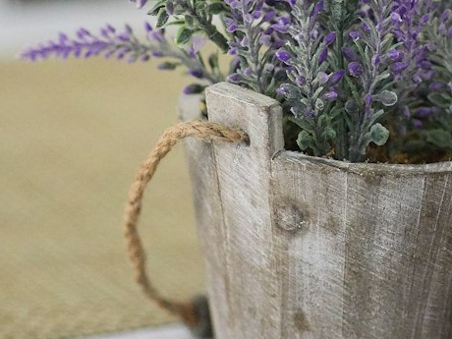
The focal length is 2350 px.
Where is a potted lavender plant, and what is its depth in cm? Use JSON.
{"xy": [339, 32], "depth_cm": 76.0}
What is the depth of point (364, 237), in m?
0.758
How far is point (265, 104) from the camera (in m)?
0.753
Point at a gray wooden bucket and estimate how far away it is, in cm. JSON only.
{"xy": [352, 271], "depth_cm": 76.3}
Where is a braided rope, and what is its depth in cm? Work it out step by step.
Position in the image: (133, 214)
Edge pixels: (163, 310), (177, 123)
Size in pixels = √((177 - 163)² + (310 - 123)²) = 188 px
Physical size ≈ 6.6 cm
Distance from the camera = focal length × physical size / size in pixels = 2350 × 6.6 / 188 = 82.5 cm
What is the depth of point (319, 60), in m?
0.756
